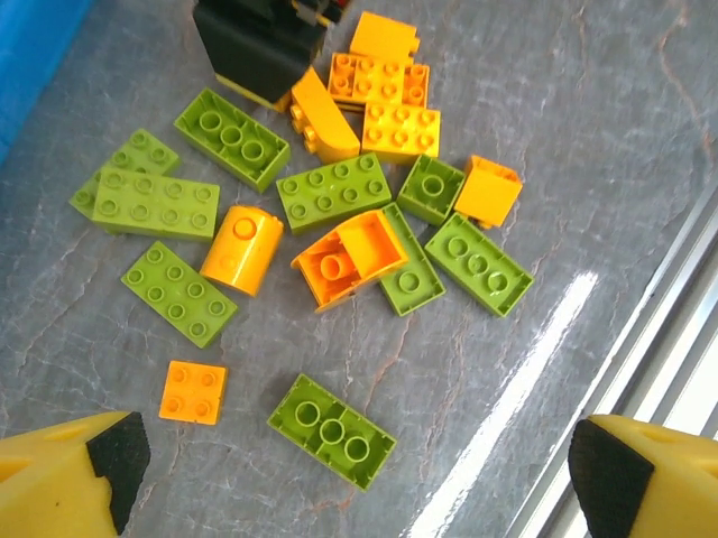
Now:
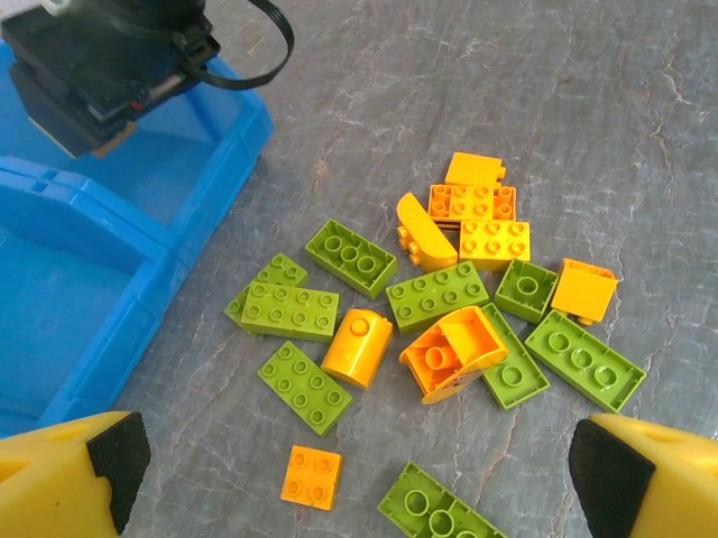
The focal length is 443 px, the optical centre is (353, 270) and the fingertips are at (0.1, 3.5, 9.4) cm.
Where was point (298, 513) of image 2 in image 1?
[181, 428]
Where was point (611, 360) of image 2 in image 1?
[505, 265]
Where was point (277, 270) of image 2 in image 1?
[138, 152]
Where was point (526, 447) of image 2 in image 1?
[417, 351]
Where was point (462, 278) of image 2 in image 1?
[364, 173]
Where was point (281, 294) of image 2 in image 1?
[144, 185]
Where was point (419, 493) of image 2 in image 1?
[310, 405]
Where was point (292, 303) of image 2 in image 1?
[159, 197]
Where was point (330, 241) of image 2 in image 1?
[206, 118]
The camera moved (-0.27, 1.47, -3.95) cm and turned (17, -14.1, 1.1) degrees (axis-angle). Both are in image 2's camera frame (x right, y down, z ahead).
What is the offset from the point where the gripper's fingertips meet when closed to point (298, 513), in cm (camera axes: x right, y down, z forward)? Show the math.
Match in image 1: (181, 428)
Lens distortion: small
Without the rotation = (181, 428) rotated by (-17, 14.1, -1.1) degrees = (285, 585)
Disparity in y = 585 - 513 = 72 px
Pixels from centre = 585 - 270 = 315 px
Depth = (focal length * move down - pixels from centre * move ahead) / disparity = (443 * 1.47 - 315 * (-3.95)) / 72 = (651.21 - (-1244.25)) / 72 = 1895.46 / 72 = 26.3 cm
Right of the camera = (x - centre x) * depth / focal length = (298 - 353) * 26.3 / 443 = -3.3 cm
Down from the camera = (y - centre y) * depth / focal length = (513 - 270) * 26.3 / 443 = 14.4 cm
From the fingertips = (right, down, depth) - fingertips = (-3.3, 14.4, 26.3) - (0.1, 3.5, 9.4) = (-3.4, 10.9, 16.9) cm
Between the fingers? no
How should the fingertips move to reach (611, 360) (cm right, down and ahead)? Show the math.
Match in image 1: (505, 265)
Lens distortion: small
Without the rotation = (505, 265) rotated by (-17, 14.1, -1.1) degrees = (654, 404)
Disparity in y = 404 - 360 = 44 px
Pixels from centre = 404 - 270 = 134 px
Depth = (focal length * move down - pixels from centre * move ahead) / disparity = (443 * 1.47 - 134 * (-3.95)) / 44 = (651.21 - (-529.3)) / 44 = 1180.51 / 44 = 26.8 cm
Right of the camera ~ 15.8 cm
Down from the camera ~ 5.5 cm
From the fingertips = (right, down, depth) - fingertips = (15.8, 5.5, 26.8) - (0.1, 3.5, 9.4) = (15.7, 2.0, 17.4) cm
Between the fingers? no
